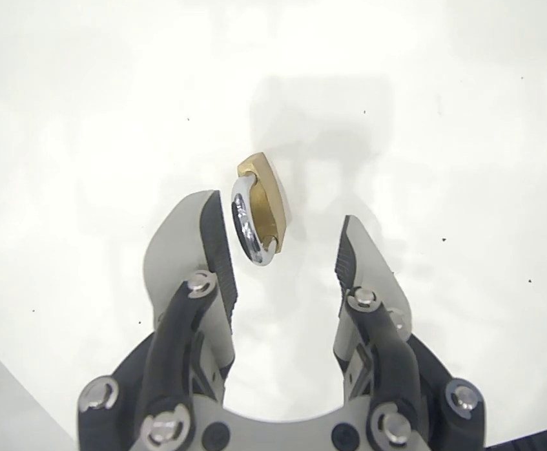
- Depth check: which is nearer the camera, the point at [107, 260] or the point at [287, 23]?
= point at [287, 23]
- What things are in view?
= A padlock and the two fingers of a gripper are in view over a white surface.
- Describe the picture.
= A robot gripper with open jaws is held over a small brass padlock with a shiny silver shackle on a white surface.
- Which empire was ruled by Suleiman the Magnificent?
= The Ottoman Empire
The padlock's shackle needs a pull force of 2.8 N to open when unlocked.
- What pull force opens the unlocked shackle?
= 2.8 N
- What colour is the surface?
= The surface is white.
